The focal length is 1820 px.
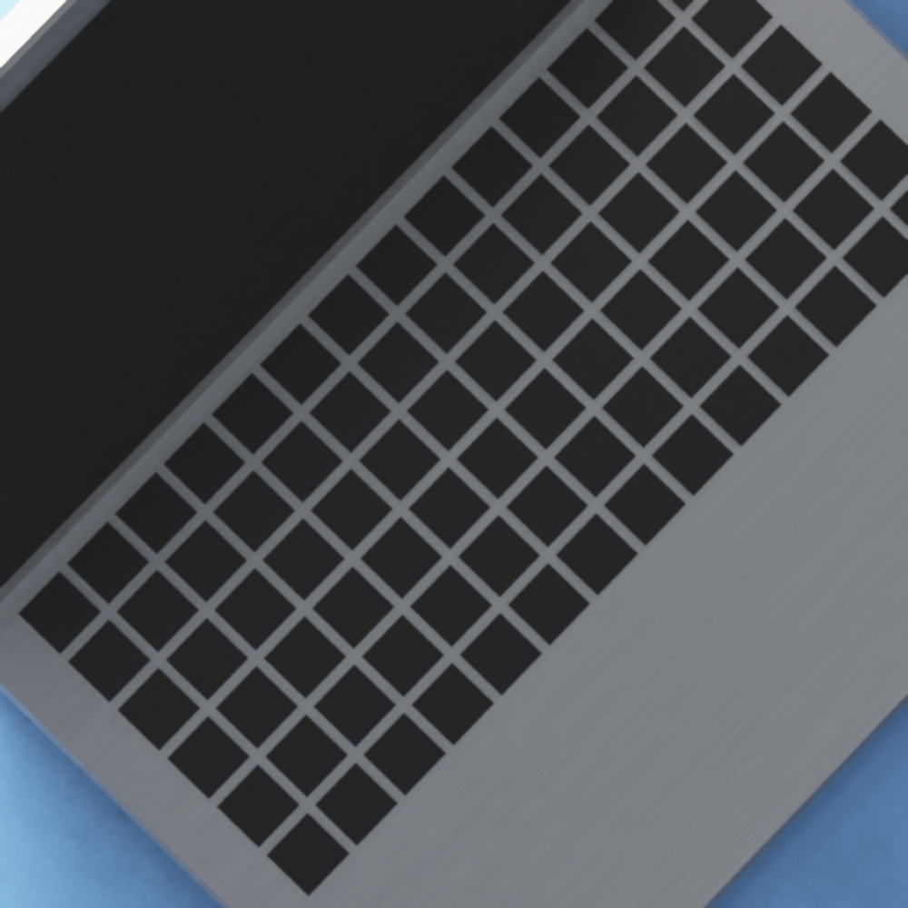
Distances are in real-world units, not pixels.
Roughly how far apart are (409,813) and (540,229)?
16.4 centimetres

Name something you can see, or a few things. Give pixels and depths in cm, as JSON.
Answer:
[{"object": "laptop", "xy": [455, 432], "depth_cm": 50.2}]

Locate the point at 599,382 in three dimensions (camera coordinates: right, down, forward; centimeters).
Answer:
(4.0, -2.0, 50.2)

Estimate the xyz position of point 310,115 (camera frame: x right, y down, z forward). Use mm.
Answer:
(-34, -79, 429)

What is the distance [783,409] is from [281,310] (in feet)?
0.462

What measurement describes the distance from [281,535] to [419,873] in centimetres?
10.0

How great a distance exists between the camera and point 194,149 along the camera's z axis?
0.398 meters

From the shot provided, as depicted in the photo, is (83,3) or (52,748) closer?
(83,3)

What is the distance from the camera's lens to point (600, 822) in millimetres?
500

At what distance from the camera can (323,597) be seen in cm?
50.0

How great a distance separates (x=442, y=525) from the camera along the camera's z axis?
0.501 metres

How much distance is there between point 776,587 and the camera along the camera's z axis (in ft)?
1.645

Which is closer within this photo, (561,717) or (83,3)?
(83,3)

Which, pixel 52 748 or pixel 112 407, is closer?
pixel 112 407

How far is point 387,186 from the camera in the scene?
1.621 feet

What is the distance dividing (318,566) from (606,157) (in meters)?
0.138

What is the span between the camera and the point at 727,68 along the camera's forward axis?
19.89 inches

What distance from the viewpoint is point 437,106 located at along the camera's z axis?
480 millimetres
